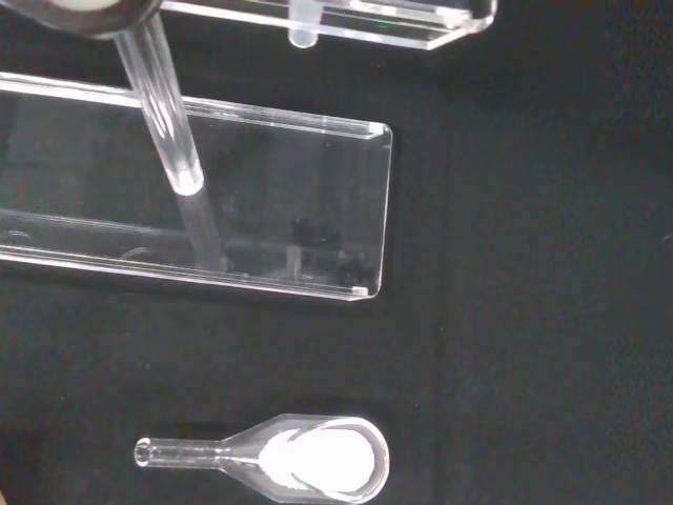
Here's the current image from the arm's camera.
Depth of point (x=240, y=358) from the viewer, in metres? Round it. around 0.29 m
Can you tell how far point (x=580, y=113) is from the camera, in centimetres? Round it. around 36 cm
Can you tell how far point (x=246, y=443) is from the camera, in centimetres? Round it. around 27 cm
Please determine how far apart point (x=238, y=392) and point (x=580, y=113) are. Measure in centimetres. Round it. around 24 cm
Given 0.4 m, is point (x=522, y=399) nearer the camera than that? yes
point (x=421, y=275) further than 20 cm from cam yes
